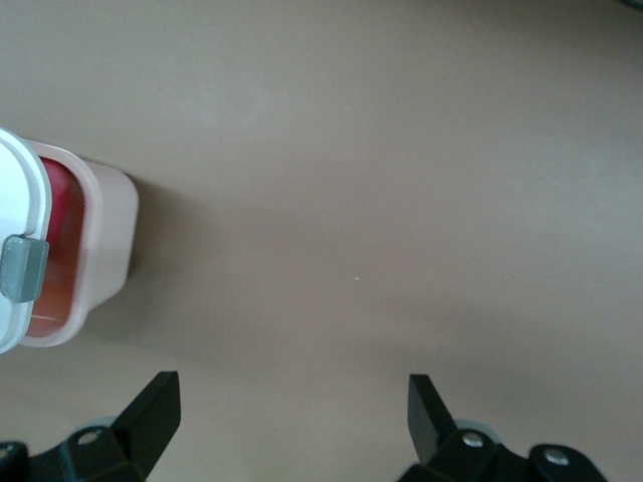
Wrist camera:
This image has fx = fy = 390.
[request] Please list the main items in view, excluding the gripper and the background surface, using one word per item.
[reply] Container
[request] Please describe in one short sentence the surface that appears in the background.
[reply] The surface is plain, smooth and greyish beige.
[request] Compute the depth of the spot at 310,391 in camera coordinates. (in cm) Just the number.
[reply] 60.0
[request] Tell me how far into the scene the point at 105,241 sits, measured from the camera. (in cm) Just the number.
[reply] 46.3
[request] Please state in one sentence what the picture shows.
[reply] The picture shows a pale plastic container with a partly open lid and a reddish interior at the left edge, with two black gripper fingers at the bottom.
